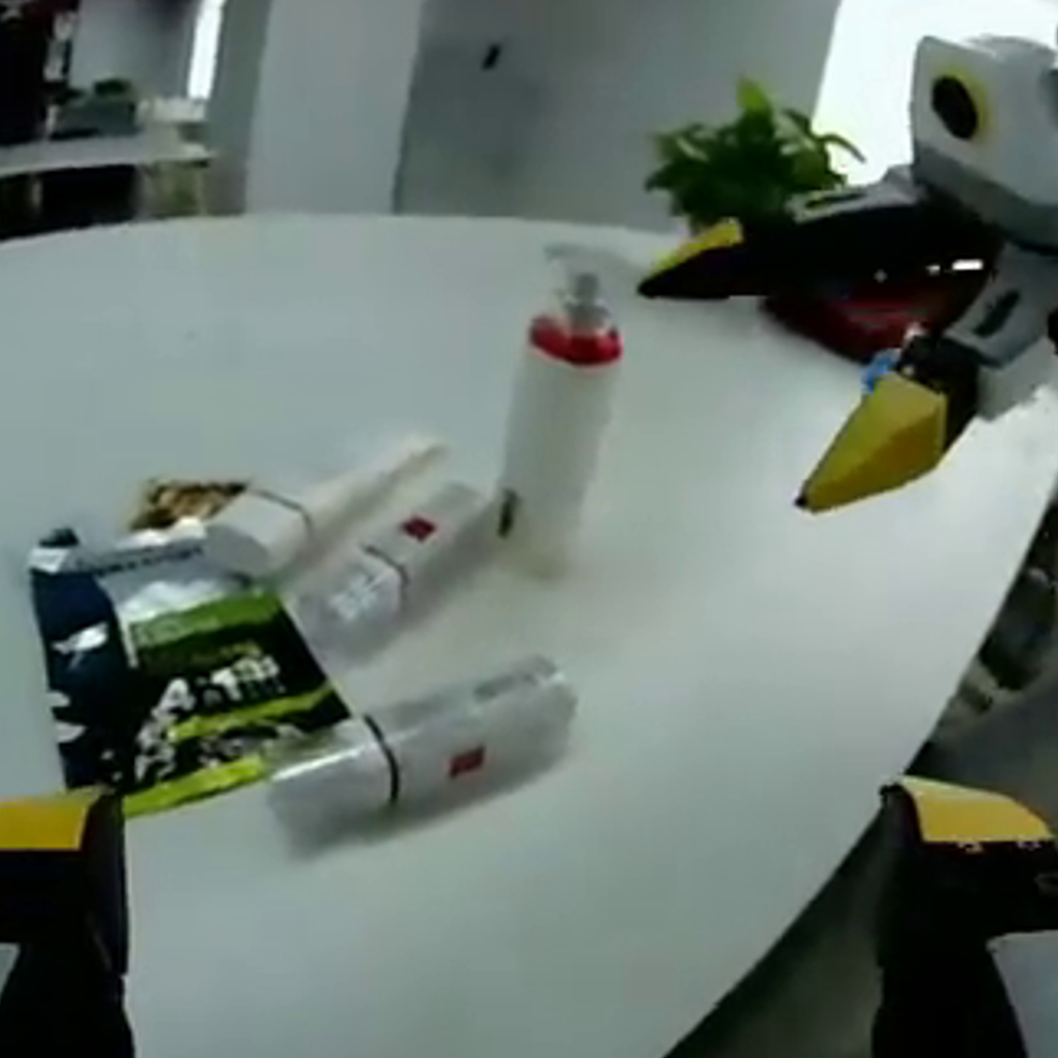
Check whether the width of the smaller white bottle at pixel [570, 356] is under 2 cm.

No

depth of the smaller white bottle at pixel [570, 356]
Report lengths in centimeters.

30.8 cm

